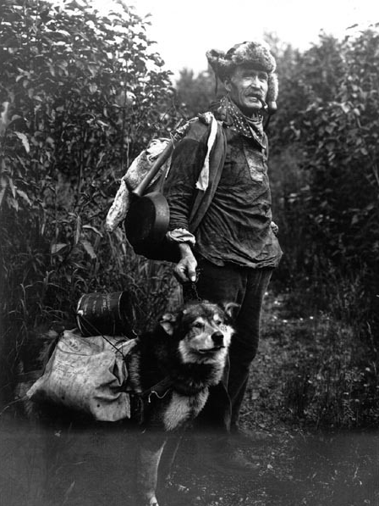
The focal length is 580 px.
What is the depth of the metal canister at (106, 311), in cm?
330.9
